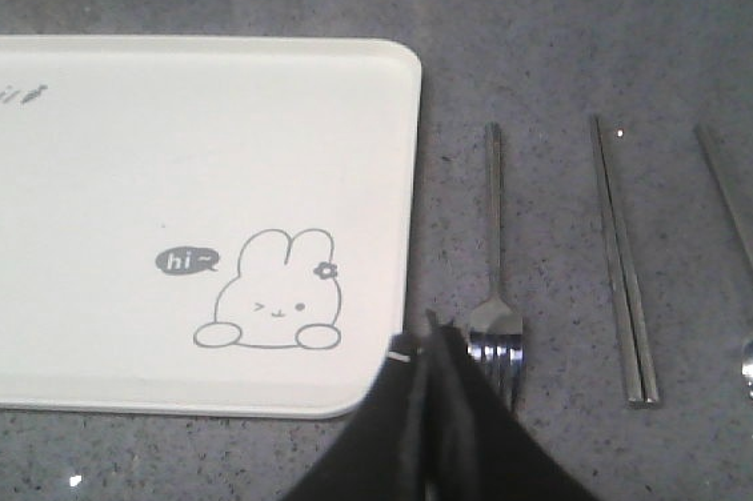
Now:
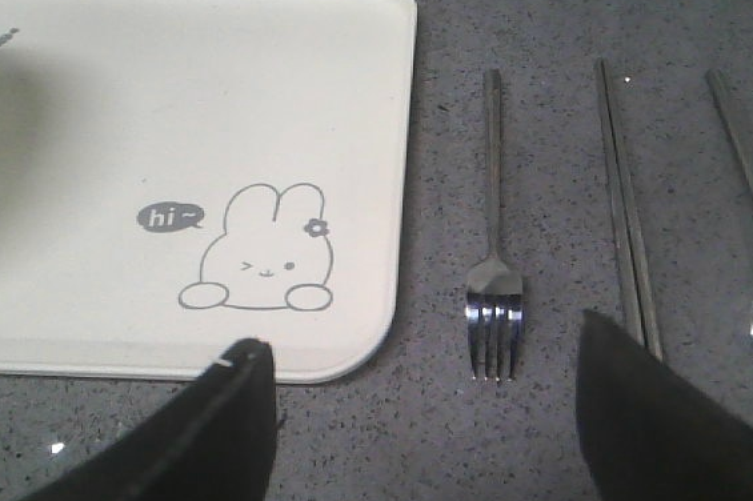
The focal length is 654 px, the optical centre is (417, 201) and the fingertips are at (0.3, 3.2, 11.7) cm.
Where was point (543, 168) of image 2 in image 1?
[541, 215]
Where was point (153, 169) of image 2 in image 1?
[171, 216]
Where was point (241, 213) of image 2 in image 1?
[254, 257]
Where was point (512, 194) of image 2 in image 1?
[513, 239]
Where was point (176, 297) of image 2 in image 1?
[191, 336]
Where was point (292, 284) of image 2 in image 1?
[302, 324]
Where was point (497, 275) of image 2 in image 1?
[499, 315]
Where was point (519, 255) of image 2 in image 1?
[519, 296]
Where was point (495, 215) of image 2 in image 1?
[496, 259]
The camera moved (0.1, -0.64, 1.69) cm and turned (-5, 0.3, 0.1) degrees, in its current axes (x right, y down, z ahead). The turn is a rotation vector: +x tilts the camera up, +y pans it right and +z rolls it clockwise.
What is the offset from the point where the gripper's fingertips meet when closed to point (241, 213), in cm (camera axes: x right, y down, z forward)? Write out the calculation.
In image 1: (254, 257)
Lens distortion: small
Corrected for the turn = (254, 257) rotated by (5, -0.3, -0.1) degrees = (251, 200)
Disparity in y = 200 − 213 = -13 px
Pixels from centre = 200 − 201 = -1 px
Depth = (focal length × move down − pixels from centre × move ahead) / disparity = (654 × (-0.64) − (-1) × 1.69) / (-13) = (-418.56 − (-1.69)) / (-13) = -416.87 / (-13) = 32.1 cm
Right of the camera = (x − centre x) × depth / focal length = (241 − 417) × 32.1 / 654 = -8.6 cm
Down from the camera = (y − centre y) × depth / focal length = (213 − 201) × 32.1 / 654 = 0.6 cm
Offset = (right, down, depth) − fingertips = (-8.6, 0.6, 32.1) − (0.3, 3.2, 11.7) = (-8.9, -2.6, 20.4) cm
Between the fingers? no
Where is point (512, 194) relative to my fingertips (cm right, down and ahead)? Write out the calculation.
In image 1: (513, 239)
Lens distortion: small
Corrected for the turn = (513, 239) rotated by (5, -0.3, -0.1) degrees = (509, 182)
Disparity in y = 182 − 194 = -12 px
Pixels from centre = 182 − 201 = -19 px
Depth = (focal length × move down − pixels from centre × move ahead) / disparity = (654 × (-0.64) − (-19) × 1.69) / (-12) = (-418.56 − (-32.11)) / (-12) = -386.45 / (-12) = 32.2 cm
Right of the camera = (x − centre x) × depth / focal length = (512 − 417) × 32.2 / 654 = 4.7 cm
Down from the camera = (y − centre y) × depth / focal length = (194 − 201) × 32.2 / 654 = -0.3 cm
Offset = (right, down, depth) − fingertips = (4.7, -0.3, 32.2) − (0.3, 3.2, 11.7) = (4.4, -3.5, 20.5) cm
Between the fingers? no
